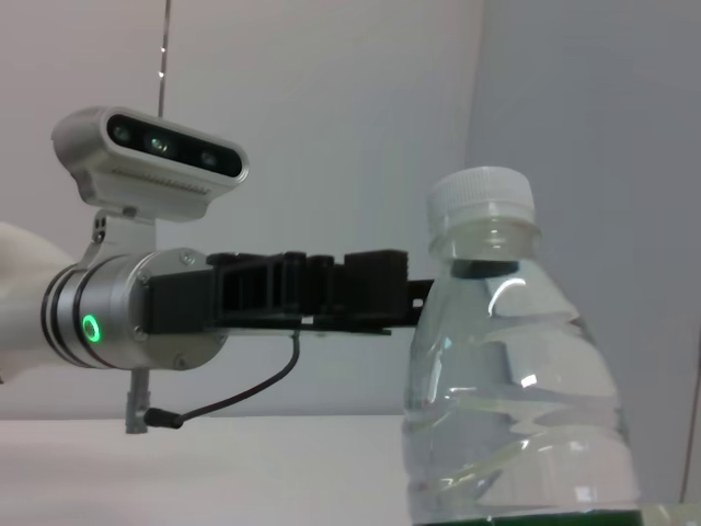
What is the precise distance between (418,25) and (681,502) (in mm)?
598

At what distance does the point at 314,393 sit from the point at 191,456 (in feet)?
0.69

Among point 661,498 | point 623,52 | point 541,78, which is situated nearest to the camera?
point 661,498

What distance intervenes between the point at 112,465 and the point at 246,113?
39.5 cm

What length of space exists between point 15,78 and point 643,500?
0.70m

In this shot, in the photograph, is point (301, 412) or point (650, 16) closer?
point (650, 16)

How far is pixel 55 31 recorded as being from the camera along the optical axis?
2.181 feet

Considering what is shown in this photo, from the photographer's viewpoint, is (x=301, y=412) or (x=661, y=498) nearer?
(x=661, y=498)

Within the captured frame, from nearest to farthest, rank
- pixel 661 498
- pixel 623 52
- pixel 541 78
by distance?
pixel 661 498 → pixel 623 52 → pixel 541 78

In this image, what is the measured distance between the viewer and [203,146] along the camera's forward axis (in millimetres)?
323

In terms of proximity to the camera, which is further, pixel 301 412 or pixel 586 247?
pixel 301 412

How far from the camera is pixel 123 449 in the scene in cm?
64.4

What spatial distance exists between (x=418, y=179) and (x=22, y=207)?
454 mm

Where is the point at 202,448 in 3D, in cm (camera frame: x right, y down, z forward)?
(-15.6, 18.4, 66.9)

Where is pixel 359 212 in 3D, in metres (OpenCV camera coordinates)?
(0.003, -0.066, 0.822)

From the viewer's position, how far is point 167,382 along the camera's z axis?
29.44 inches

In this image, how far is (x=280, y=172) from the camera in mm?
778

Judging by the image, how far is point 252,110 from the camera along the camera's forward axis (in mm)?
757

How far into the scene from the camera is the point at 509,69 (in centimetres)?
79.4

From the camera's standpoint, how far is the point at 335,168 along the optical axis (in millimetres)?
804

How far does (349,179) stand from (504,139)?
191mm

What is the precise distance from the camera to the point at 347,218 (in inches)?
32.18

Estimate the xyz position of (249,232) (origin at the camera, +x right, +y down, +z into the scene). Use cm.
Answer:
(-12.6, -3.8, 77.1)
